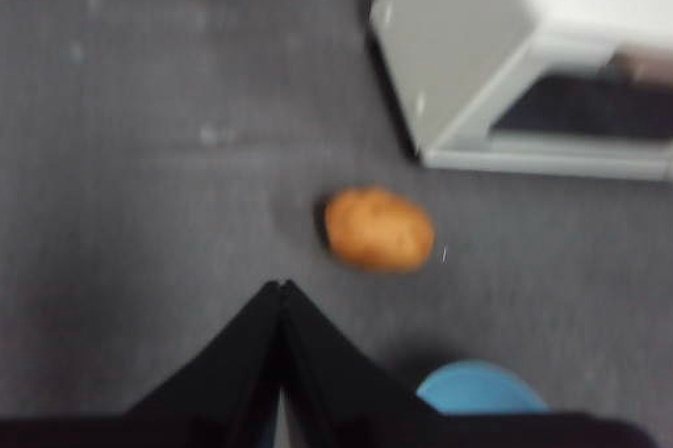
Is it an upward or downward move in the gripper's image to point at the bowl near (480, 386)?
Down
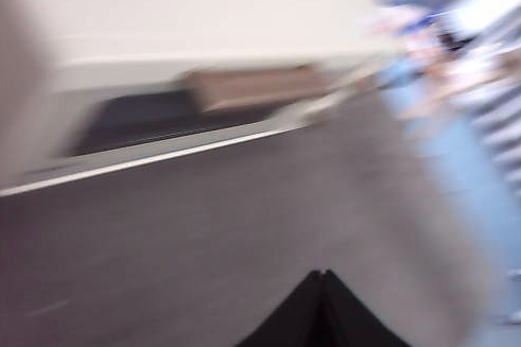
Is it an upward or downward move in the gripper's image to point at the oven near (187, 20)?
Up
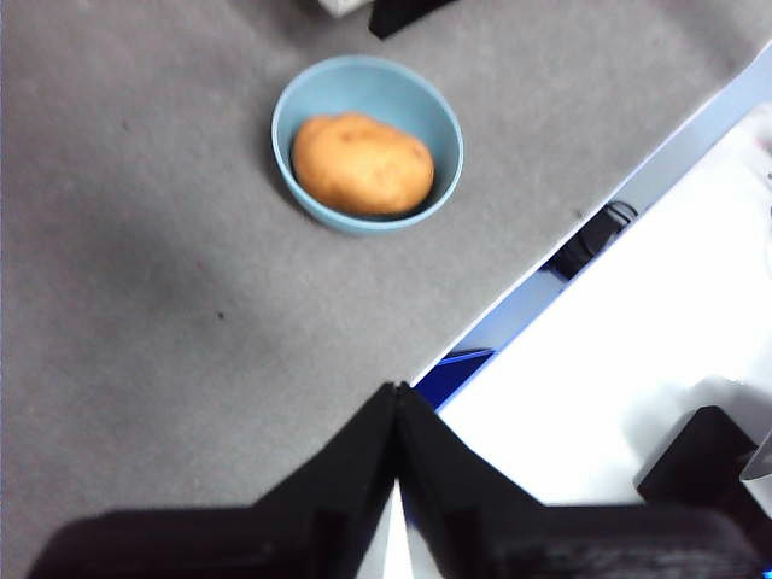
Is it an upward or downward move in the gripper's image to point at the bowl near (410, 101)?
Up
